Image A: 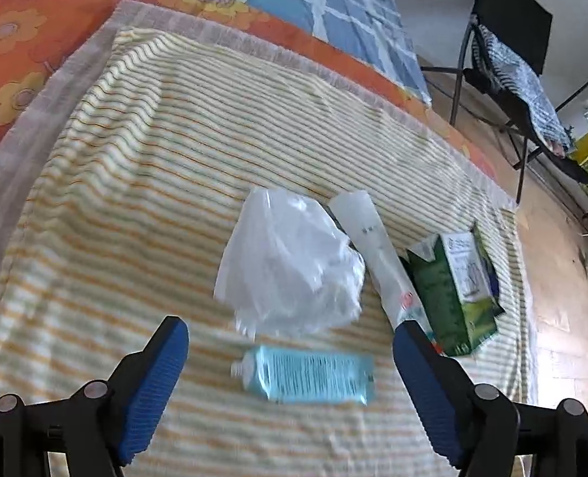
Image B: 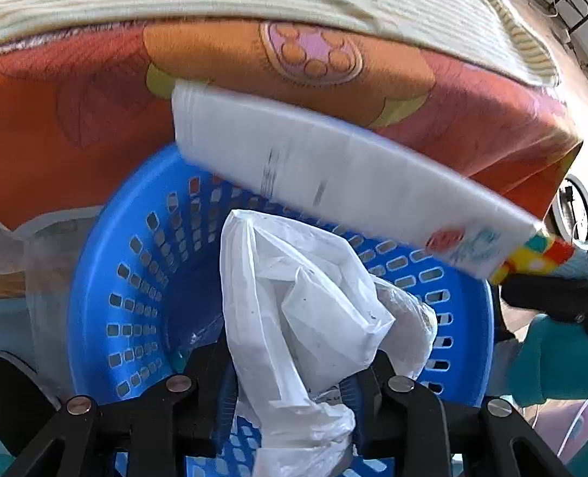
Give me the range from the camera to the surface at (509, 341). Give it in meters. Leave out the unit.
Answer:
0.356
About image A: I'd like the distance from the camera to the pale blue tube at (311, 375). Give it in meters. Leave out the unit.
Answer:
0.199
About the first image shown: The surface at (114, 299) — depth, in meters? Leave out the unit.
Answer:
0.170
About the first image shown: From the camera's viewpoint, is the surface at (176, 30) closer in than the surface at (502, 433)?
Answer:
no
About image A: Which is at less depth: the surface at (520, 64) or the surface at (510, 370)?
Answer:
surface at (510, 370)
